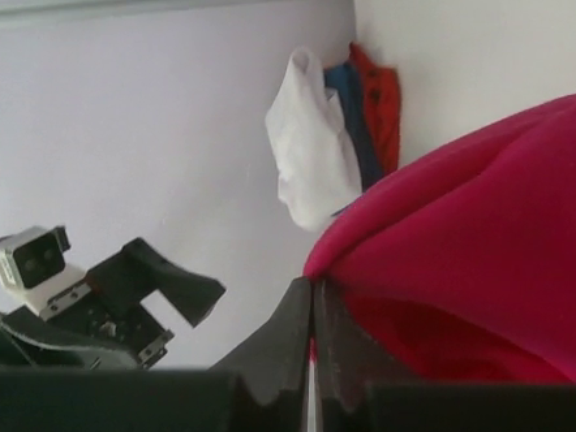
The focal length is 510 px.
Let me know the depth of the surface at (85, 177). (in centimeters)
It's roughly 78.5 centimeters from the lens.
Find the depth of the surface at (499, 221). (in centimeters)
The surface at (499, 221) sits about 13.1 centimeters away.
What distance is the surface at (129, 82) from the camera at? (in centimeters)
76.1 centimeters from the camera.
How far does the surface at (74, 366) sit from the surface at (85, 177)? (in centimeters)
46.4 centimeters
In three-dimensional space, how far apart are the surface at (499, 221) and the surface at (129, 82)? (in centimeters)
They're about 72.0 centimeters apart.
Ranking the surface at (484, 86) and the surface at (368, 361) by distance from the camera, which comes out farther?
The surface at (484, 86), it's more distant.
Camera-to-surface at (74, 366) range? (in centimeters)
Depth: 38.0 centimeters.
